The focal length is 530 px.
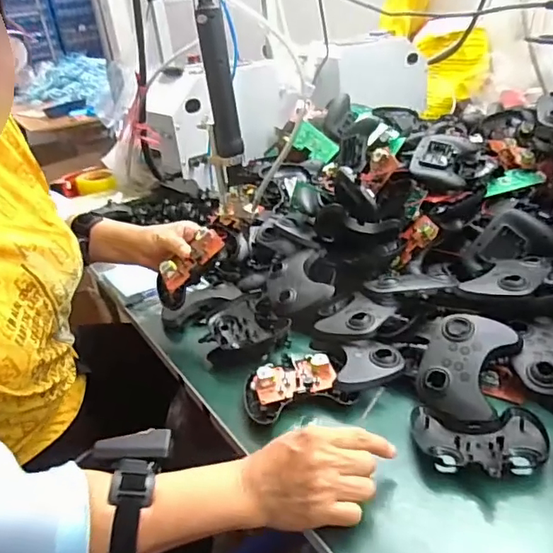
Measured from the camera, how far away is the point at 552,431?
0.51 meters

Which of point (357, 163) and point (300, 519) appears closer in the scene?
point (300, 519)

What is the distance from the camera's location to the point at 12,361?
0.54m

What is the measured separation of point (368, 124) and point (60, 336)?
64.6 centimetres

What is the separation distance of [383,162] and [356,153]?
0.459 feet

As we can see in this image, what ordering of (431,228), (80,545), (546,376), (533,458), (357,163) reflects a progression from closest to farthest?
(80,545) → (533,458) → (546,376) → (431,228) → (357,163)

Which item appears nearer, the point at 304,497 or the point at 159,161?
the point at 304,497

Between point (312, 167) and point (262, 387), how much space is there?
567 mm

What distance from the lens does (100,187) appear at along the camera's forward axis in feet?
4.83

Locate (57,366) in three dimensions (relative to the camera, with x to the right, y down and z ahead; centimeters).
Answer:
(-27.9, 11.5, 67.7)

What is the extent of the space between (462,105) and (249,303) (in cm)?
203.9

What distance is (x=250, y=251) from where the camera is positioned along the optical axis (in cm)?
87.2

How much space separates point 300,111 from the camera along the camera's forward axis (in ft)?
3.66

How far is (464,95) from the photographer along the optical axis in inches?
96.57

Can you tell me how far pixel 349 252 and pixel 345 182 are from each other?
12.2 centimetres

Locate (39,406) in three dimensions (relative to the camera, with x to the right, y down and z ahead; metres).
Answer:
(-0.286, 0.156, 0.639)

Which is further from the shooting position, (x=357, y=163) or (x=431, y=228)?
(x=357, y=163)

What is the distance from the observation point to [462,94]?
2.48m

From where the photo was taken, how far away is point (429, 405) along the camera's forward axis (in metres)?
0.56

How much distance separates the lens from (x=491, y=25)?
2.49 meters

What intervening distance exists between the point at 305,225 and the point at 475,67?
1972 mm

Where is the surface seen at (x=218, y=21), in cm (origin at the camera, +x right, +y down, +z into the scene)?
(-7.8, -34.7, 72.1)

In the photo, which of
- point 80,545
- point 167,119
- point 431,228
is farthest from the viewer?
point 167,119
